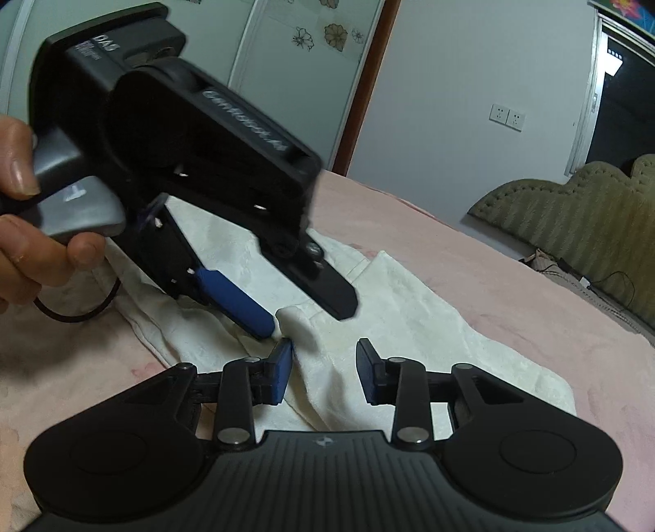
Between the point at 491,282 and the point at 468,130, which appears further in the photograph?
the point at 468,130

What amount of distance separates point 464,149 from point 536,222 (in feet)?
1.58

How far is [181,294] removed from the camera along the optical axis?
0.568ft

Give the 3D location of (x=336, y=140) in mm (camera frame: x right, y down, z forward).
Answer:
(49, -728, 1530)

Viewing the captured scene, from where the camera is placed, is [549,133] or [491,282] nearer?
[491,282]

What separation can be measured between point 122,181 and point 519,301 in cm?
48.2

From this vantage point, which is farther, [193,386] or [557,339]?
[557,339]

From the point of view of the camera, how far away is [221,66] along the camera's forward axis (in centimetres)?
79.0

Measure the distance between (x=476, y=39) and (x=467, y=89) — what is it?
31.0 centimetres

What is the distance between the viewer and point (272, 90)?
1.03 meters

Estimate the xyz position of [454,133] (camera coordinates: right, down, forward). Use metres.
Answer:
(0.612, -0.690, 1.271)

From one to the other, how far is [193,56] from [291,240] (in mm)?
975

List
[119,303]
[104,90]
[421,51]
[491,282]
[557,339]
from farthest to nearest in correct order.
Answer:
[421,51], [491,282], [557,339], [119,303], [104,90]

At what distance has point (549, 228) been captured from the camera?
3.541ft

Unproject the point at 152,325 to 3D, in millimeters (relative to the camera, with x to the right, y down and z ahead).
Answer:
(-107, 30, 164)

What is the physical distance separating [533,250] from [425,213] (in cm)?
83.5

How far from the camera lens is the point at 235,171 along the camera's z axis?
8.5 centimetres

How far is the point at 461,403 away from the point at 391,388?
0.03m

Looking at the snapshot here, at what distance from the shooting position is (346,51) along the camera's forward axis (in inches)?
47.43

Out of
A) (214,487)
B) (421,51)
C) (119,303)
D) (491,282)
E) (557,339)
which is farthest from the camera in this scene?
(421,51)

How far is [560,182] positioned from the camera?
40.91 inches

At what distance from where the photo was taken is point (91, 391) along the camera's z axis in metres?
0.12

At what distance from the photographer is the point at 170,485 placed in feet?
0.13
